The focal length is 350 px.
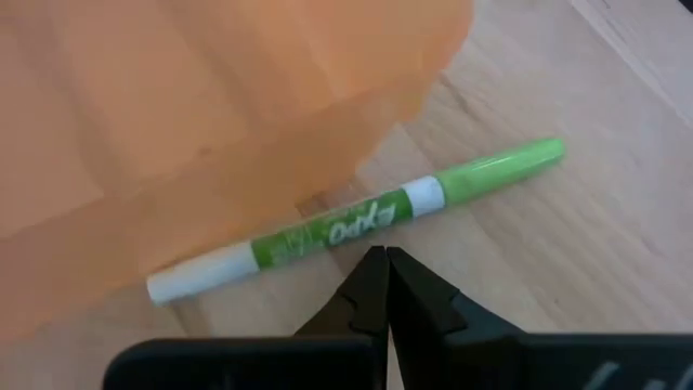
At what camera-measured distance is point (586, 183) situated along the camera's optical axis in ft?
0.378

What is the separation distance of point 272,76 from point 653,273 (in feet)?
0.471

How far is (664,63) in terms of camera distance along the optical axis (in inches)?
5.04

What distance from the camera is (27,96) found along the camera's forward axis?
10.9 centimetres

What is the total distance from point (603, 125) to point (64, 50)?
0.598 feet

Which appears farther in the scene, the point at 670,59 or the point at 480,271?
the point at 670,59

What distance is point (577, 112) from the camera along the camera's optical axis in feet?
0.396

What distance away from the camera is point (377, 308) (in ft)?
0.222

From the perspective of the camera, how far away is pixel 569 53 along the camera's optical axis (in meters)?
0.125

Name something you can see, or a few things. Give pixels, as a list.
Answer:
- green marker [357,225]

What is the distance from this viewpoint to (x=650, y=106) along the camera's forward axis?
12.4 centimetres

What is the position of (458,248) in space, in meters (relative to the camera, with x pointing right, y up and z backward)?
(0.033, -0.015, -0.105)

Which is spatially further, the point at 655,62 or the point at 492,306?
the point at 655,62

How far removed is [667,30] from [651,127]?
4.1 cm

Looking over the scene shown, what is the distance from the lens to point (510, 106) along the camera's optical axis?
12.1cm

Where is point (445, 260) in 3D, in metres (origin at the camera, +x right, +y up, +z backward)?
(0.028, -0.018, -0.103)

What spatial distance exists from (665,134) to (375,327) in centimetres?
13.1
